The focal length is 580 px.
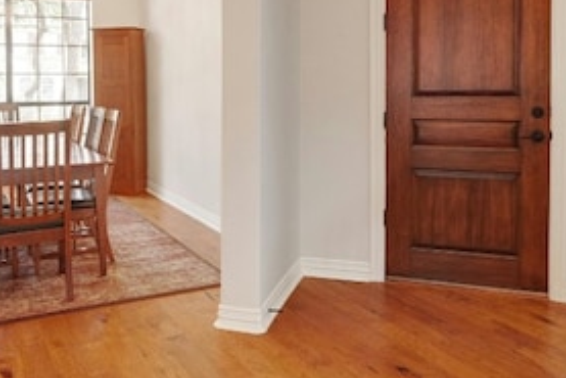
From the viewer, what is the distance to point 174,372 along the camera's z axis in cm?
251

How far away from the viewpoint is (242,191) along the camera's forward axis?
2.89 m

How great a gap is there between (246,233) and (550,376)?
4.53 ft

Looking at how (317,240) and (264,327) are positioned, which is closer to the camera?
(264,327)

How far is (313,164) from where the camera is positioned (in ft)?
11.8

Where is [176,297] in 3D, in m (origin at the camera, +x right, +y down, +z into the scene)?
(-0.61, 0.58, 3.35)

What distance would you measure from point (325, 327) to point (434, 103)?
1.38m

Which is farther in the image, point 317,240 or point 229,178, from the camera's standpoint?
point 317,240

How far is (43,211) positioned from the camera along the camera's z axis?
123 inches

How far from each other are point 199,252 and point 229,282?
1259mm

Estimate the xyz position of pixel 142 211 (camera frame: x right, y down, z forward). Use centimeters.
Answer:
(-133, 18, 543)

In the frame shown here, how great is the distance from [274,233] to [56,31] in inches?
169

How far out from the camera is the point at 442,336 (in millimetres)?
2905

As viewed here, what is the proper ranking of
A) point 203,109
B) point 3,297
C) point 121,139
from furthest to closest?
point 121,139 → point 203,109 → point 3,297

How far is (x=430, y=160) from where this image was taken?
345 centimetres

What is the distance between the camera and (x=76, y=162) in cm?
323

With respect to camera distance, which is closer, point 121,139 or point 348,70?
point 348,70

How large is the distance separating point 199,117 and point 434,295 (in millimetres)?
2547

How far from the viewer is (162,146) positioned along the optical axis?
5.95m

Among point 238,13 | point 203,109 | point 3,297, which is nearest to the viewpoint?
point 238,13

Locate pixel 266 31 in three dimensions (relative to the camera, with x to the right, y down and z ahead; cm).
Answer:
(-9, -80, 286)

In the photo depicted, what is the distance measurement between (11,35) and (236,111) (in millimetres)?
4255

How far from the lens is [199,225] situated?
16.2 ft
